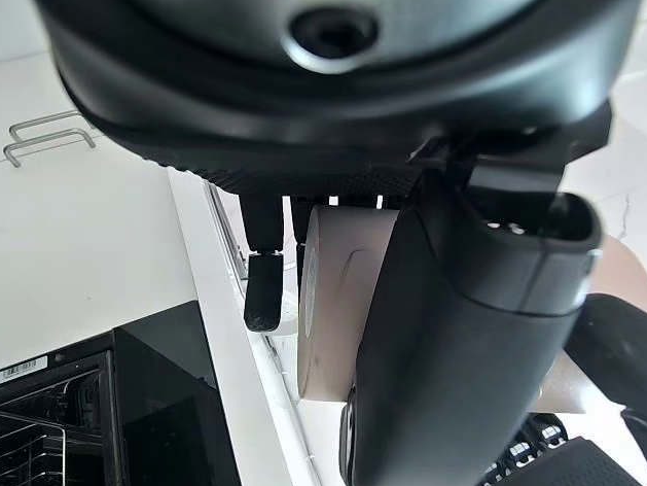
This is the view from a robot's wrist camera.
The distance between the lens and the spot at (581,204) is 2.1 inches.
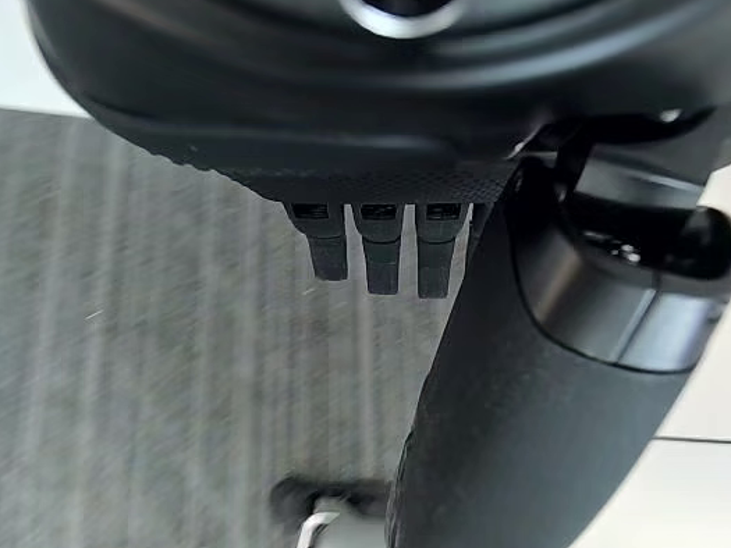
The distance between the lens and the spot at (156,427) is 18.8 inches.
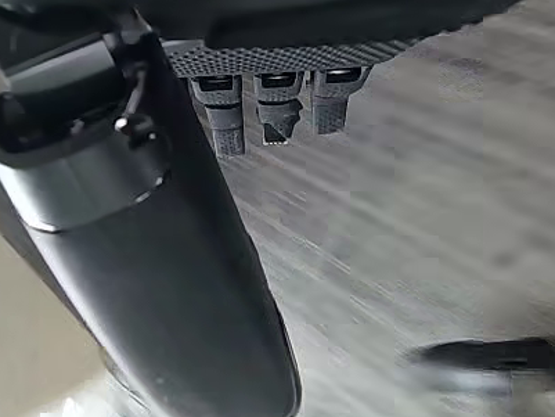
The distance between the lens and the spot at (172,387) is 3.0 inches.
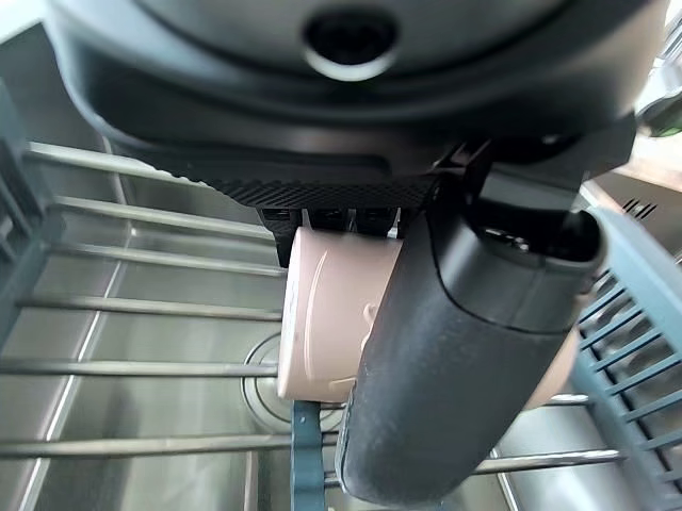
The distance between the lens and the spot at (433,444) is 3.0 inches.
